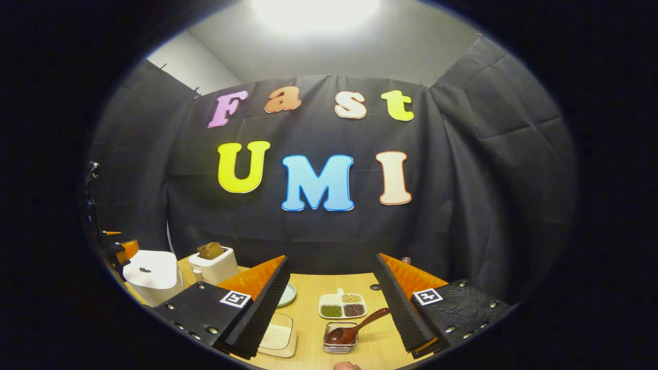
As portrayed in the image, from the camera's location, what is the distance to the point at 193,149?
808 millimetres

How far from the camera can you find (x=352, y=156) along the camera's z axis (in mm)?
820

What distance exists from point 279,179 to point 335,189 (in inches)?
11.47

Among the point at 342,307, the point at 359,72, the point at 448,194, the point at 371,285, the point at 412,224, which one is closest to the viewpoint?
the point at 342,307

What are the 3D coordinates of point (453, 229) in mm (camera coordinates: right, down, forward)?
(597, 228, 612)

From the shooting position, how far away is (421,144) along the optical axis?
32.10 inches

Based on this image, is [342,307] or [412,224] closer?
[342,307]

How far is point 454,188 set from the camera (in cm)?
66.4

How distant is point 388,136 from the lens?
834 mm

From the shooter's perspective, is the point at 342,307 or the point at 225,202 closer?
the point at 342,307

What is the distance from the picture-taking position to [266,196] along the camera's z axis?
80.2cm

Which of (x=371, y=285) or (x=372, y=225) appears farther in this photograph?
(x=372, y=225)

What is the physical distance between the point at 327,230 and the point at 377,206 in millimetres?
283

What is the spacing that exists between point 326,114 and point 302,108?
150mm

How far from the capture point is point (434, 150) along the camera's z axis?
76.6 centimetres

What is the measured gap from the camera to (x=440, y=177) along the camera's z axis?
0.724 m

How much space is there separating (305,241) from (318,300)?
0.352 metres

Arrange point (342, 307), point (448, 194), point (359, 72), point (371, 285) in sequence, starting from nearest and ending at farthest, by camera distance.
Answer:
1. point (342, 307)
2. point (371, 285)
3. point (448, 194)
4. point (359, 72)

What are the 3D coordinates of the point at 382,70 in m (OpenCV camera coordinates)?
(0.648, -1.669, 1.486)

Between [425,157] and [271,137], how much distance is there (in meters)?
0.867

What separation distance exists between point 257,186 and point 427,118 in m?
1.108

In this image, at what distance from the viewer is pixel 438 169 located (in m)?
0.734

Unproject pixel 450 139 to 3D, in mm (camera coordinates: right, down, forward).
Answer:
(675, -312, 708)
